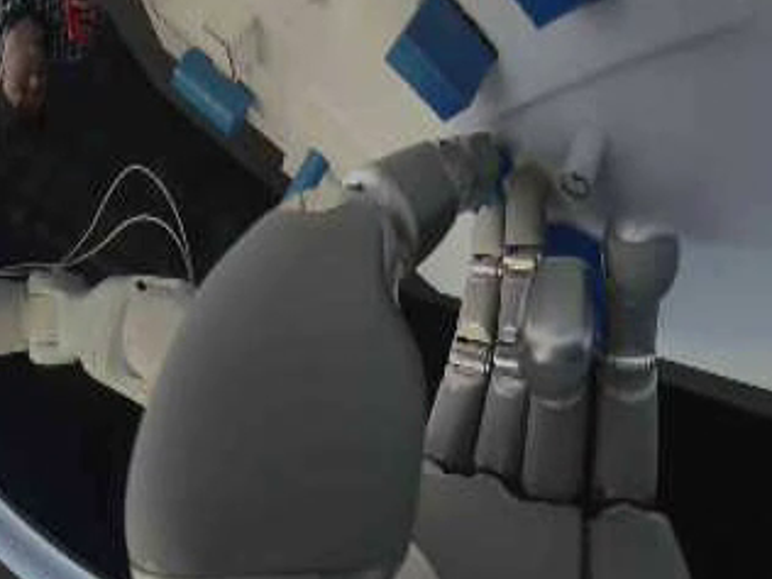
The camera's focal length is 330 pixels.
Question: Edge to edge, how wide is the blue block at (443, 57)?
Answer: approximately 0.8 inches

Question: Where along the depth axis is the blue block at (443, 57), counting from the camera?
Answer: approximately 2.7 inches

